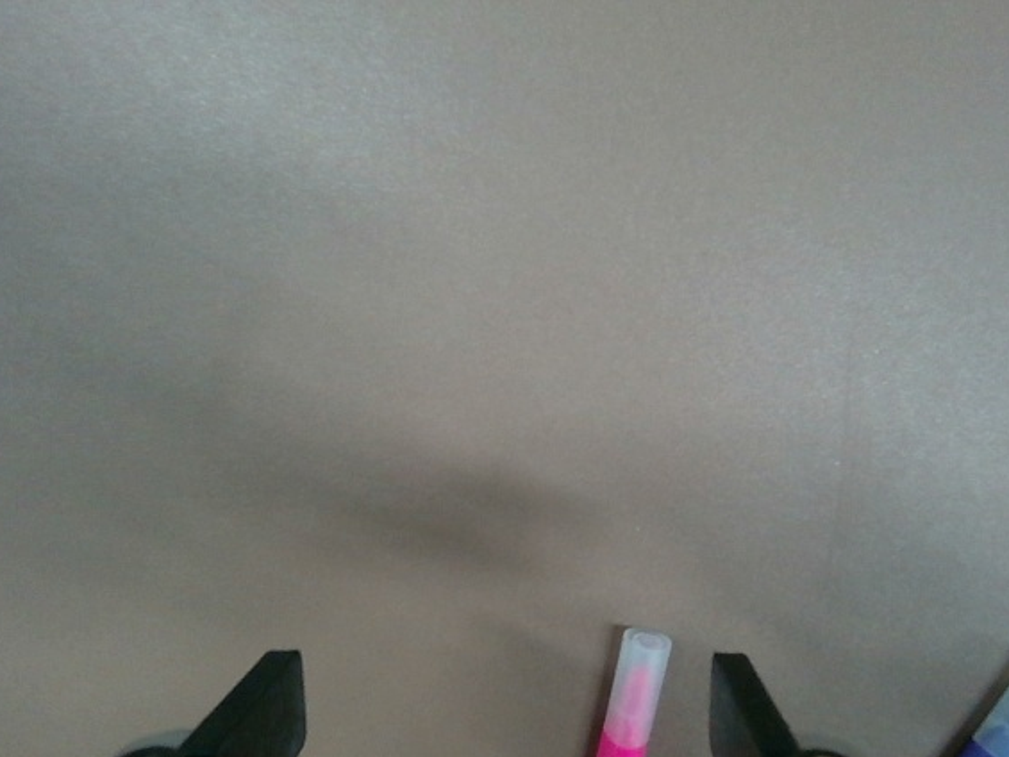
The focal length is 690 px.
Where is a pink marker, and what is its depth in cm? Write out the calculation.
Location: (643, 656)
Endpoints: (601, 741), (646, 751)
Size in the image = √((646 − 601)² + (751 − 741)²) = 46 px
Actual size ≈ 1.5 cm
Distance = focal length × actual size / size in the image = 690 × 1.5 / 46 = 22.5 cm
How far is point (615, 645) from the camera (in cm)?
22.8
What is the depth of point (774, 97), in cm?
19.3
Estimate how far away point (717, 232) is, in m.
0.201
